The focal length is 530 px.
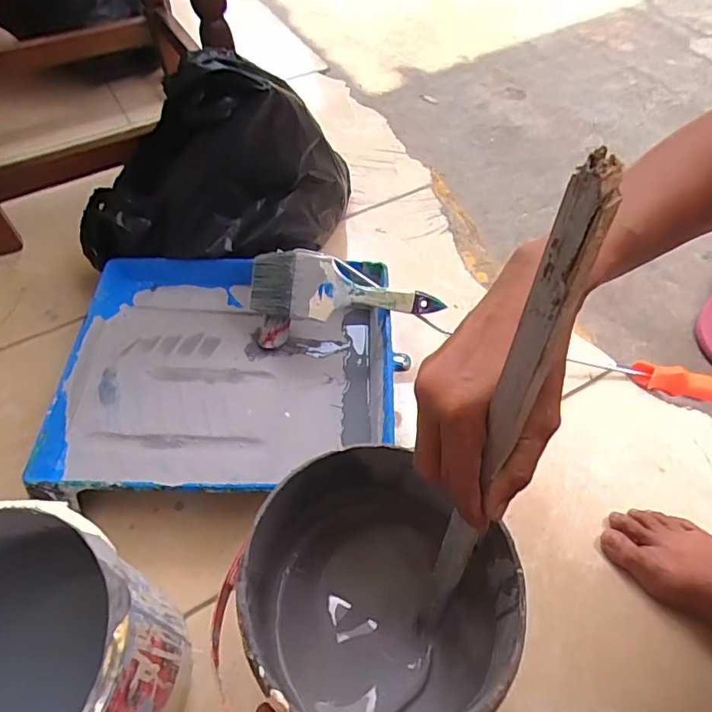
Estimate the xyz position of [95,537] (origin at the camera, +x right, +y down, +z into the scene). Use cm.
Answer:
(-16.9, 11.8, 34.8)

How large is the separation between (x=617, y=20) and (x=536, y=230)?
1.206 metres

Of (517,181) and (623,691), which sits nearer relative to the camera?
(623,691)

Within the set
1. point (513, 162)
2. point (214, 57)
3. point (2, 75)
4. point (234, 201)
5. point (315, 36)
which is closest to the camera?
point (214, 57)

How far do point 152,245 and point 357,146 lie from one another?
434mm

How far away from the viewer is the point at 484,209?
1.009 metres

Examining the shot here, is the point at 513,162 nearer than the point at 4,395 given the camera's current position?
No

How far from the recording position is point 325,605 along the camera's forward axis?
1.366ft

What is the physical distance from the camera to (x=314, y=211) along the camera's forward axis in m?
0.667

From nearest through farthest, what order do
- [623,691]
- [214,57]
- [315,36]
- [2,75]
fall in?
[623,691] < [214,57] < [2,75] < [315,36]

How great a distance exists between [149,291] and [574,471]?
1.752 feet

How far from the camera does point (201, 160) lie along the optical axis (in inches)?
22.86

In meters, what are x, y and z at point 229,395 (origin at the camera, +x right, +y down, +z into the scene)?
(-0.139, 0.043, 0.589)

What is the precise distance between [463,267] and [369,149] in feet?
0.973

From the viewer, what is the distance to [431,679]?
15.50 inches

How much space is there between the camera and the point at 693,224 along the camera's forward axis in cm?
33.1

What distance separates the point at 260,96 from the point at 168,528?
44.5cm

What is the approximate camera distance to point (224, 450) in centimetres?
55.0

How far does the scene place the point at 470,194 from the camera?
103.4 cm

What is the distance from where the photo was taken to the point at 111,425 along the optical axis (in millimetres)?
557

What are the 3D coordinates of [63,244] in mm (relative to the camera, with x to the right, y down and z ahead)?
(-416, -158, 762)

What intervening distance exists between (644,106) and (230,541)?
140.7 centimetres

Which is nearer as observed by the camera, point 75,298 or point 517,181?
point 75,298
